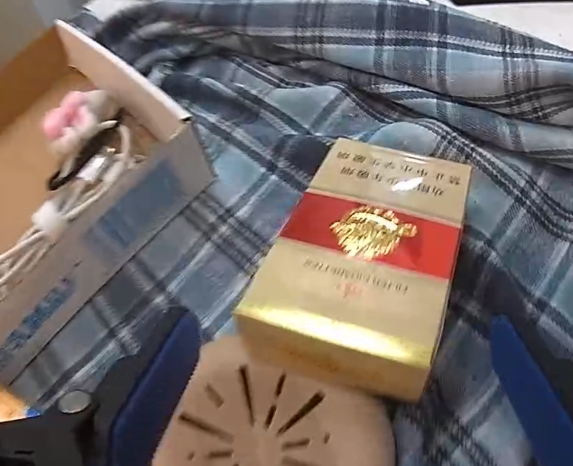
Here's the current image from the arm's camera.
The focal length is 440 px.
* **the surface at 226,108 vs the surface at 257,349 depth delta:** 0.09 m.
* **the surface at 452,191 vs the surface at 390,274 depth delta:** 0.02 m.
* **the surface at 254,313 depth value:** 0.12 m.
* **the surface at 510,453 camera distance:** 0.11 m.
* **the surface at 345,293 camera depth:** 0.12 m.
